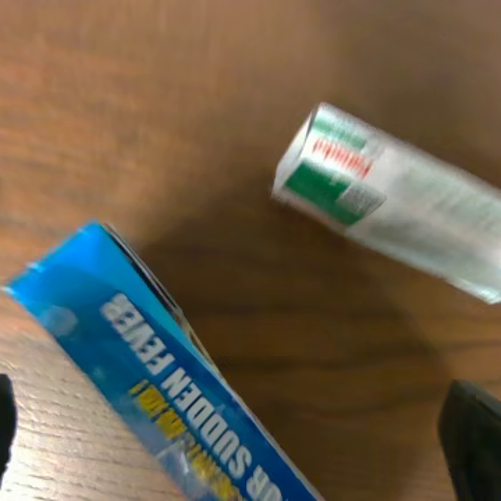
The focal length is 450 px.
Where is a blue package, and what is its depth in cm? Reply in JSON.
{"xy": [89, 291], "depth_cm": 9.8}
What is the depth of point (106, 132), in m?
0.207
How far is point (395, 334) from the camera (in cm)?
21.0
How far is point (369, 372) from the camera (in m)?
0.207
